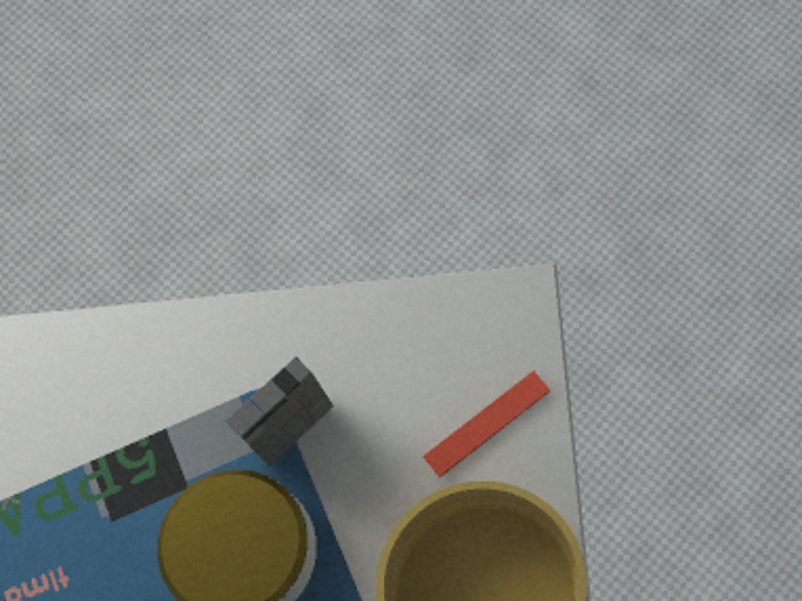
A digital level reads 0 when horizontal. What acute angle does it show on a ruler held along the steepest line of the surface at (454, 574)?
0°.
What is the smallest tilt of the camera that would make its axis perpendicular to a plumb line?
68°.
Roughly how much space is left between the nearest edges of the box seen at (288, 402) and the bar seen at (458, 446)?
2.5 inches.
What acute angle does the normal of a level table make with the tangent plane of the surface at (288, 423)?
0°.
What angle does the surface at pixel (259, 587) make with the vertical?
89°.
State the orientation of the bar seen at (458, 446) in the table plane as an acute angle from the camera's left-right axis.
37°.
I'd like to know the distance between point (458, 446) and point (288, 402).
4.2 inches.
